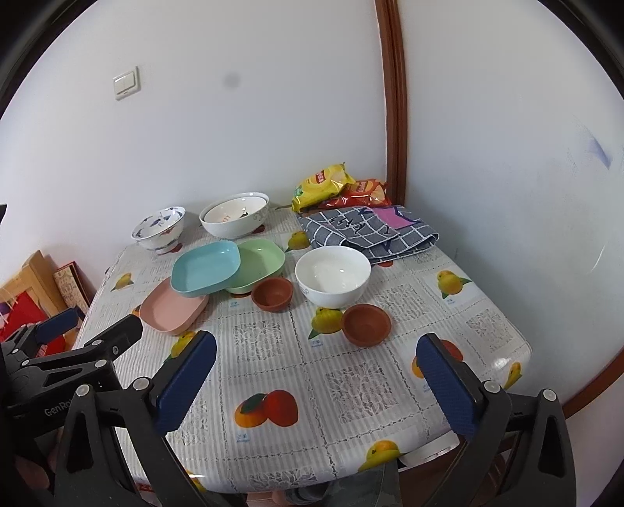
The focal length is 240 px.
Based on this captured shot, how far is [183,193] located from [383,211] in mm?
593

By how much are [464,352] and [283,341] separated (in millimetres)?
278

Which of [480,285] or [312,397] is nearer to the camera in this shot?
[312,397]

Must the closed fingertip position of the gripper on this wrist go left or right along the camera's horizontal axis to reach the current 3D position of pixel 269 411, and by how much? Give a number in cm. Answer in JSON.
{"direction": "left", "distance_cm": 6.2}

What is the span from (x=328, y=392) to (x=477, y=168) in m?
0.565

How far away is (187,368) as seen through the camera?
0.079m

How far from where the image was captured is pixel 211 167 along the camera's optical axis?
63.1cm

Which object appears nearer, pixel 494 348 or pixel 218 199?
pixel 494 348

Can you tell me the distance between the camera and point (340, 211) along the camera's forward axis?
0.570 meters

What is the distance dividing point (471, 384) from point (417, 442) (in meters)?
0.237

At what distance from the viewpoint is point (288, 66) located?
51.3cm

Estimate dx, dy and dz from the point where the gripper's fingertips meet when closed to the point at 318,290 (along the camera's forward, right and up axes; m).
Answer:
(0.287, 0.002, -0.006)

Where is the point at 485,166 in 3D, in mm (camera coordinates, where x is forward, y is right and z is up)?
(419, 387, 229)

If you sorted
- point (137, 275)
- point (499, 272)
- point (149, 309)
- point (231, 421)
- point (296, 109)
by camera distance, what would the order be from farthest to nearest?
point (296, 109)
point (137, 275)
point (499, 272)
point (149, 309)
point (231, 421)

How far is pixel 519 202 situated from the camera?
13.96 inches

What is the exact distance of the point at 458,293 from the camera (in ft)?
1.289

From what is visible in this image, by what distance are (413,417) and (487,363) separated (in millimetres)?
146

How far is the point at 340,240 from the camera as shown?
44.0 cm

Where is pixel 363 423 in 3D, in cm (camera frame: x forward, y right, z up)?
(24.3, 5.6, -19.1)

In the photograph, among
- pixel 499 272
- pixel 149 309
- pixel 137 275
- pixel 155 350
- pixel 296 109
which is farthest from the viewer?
pixel 296 109

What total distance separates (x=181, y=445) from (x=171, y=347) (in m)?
0.178

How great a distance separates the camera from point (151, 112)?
18.41 inches

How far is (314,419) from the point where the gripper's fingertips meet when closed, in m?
0.196

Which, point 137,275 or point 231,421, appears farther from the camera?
point 137,275

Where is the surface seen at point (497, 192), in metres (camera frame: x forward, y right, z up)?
(0.408, 0.402, 0.165)

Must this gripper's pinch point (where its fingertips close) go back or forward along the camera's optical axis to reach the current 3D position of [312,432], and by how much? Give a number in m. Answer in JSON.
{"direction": "forward", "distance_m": 0.109}

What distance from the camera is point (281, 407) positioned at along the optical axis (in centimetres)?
26.7
